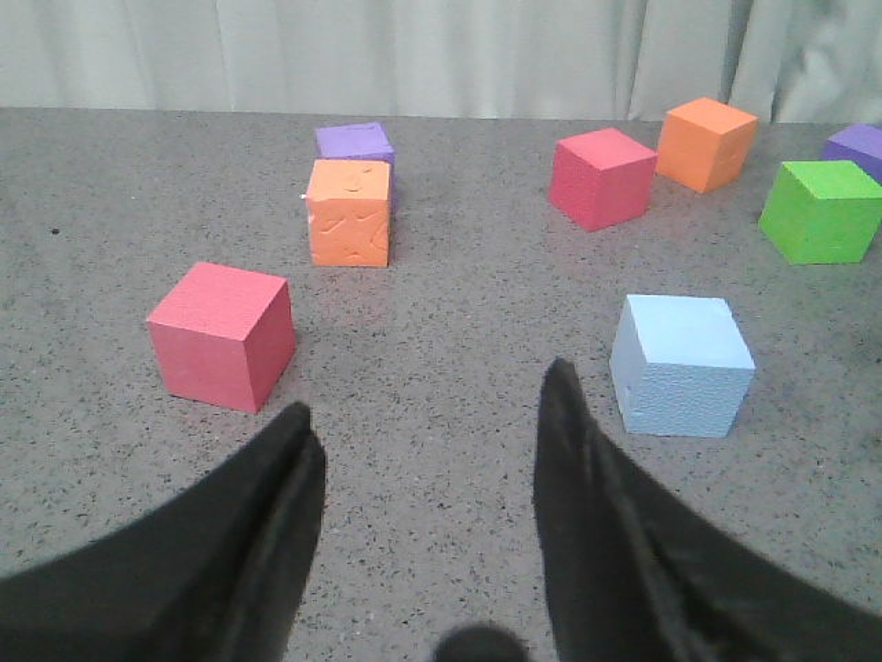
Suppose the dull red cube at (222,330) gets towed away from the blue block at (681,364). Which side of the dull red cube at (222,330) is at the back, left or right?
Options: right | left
right

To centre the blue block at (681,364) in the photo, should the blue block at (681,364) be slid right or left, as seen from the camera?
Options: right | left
left

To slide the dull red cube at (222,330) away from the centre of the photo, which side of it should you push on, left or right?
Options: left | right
right

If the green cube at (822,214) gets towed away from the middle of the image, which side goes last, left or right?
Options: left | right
left

